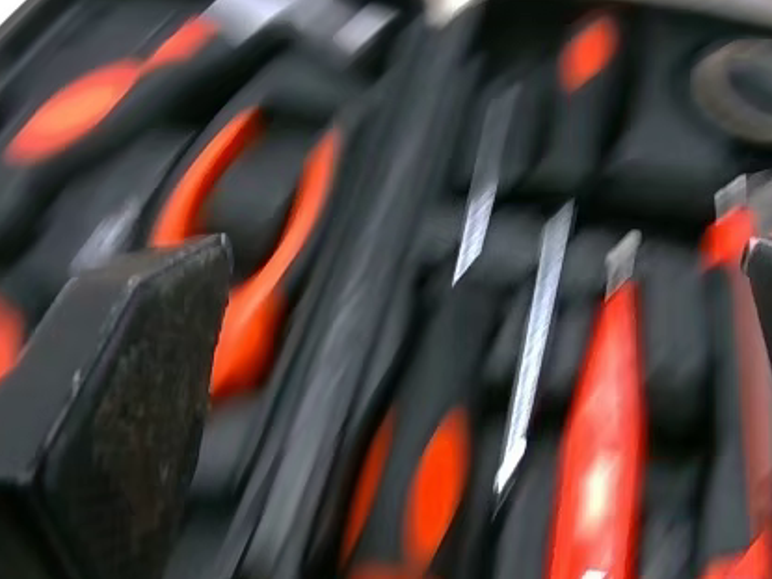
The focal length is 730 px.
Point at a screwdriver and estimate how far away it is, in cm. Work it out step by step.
Location: (603, 451)
Endpoints: (560, 463), (640, 471)
Apparent span = sqrt((640 - 560)**2 + (471 - 463)**2) = 80 px
Physical span ~ 1.9 cm
Depth = focal length * physical span / apparent span = 730 * 1.9 / 80 = 17.3 cm
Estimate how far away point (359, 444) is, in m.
0.178
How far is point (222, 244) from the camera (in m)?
0.097
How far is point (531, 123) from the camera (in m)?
0.234
